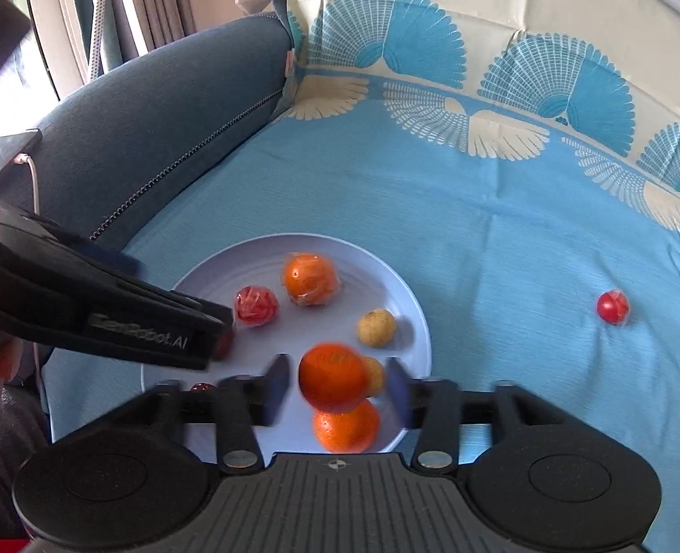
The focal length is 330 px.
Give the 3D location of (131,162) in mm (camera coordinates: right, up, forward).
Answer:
(-222, 123, 288)

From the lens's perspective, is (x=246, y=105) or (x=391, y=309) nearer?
(x=391, y=309)

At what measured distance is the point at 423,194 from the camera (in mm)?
339

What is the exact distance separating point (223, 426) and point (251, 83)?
19.38 inches

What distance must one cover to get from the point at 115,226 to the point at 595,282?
1.612 ft

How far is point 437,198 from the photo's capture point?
1.101 ft

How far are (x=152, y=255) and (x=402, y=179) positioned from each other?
0.274m

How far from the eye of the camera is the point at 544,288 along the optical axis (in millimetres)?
257

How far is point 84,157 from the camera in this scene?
235 millimetres

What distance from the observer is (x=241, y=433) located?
0.066 meters

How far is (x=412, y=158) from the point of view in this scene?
1.253 feet

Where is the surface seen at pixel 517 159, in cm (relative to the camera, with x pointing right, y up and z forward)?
(23.7, 15.8, 37.8)

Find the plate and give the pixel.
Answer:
[399,290]

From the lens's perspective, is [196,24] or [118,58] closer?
[118,58]

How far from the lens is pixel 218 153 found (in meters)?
0.411

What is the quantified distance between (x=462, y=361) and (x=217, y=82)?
17.06 inches

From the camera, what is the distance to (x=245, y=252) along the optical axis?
0.873 ft

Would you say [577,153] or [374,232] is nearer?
[374,232]
